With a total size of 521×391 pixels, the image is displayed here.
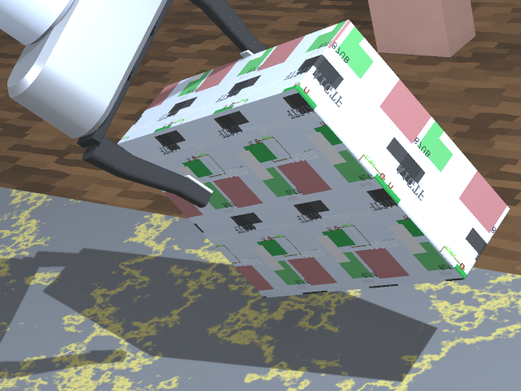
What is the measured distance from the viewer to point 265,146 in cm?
87.0

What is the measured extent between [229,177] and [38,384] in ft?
0.782

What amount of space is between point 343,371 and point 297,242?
0.328 ft

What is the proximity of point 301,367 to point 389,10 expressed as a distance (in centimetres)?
225.2

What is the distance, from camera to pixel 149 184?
86.9cm

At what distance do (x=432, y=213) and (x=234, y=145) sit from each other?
136 mm

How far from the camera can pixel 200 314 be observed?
1079mm

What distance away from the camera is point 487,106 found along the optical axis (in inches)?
112.82

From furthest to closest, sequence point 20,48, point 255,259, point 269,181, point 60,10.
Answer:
point 20,48 → point 255,259 → point 269,181 → point 60,10

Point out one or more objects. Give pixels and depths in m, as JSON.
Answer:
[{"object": "box", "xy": [320, 169], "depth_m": 0.853}]

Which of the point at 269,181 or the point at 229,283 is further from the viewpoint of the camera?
the point at 229,283

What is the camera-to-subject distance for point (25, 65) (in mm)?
831

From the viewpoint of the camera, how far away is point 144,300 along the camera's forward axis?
3.666ft

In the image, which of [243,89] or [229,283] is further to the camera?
[229,283]

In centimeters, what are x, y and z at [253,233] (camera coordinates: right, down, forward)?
(-0.5, 2.6, 97.1)

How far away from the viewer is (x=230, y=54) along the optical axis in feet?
11.273

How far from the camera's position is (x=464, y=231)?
0.857 metres

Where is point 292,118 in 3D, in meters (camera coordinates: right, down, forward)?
(0.019, -0.045, 0.827)
